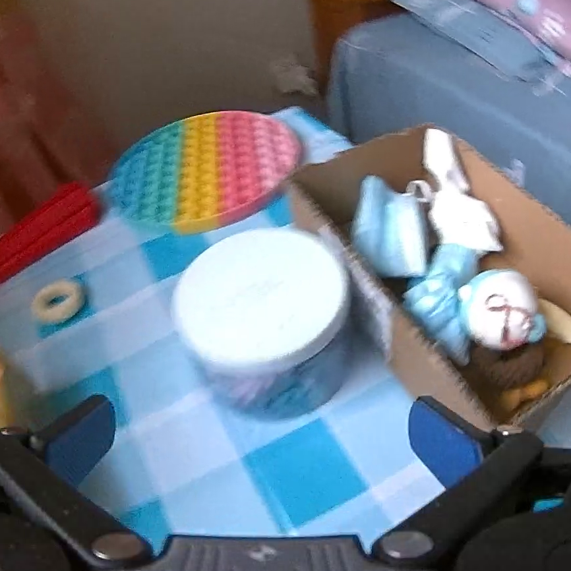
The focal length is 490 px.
[request] Which direction of camera yaw, right or left, would take the light blue face mask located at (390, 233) farther from the middle of the image?
[reply] left
[request] Suppose the light blue face mask gets nudged to the left in the picture; would it end up more centred?
[reply] yes
[request] Would the centre of the photo get closer to the white tissue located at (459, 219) if the white tissue were nudged slightly rightward?
[reply] no
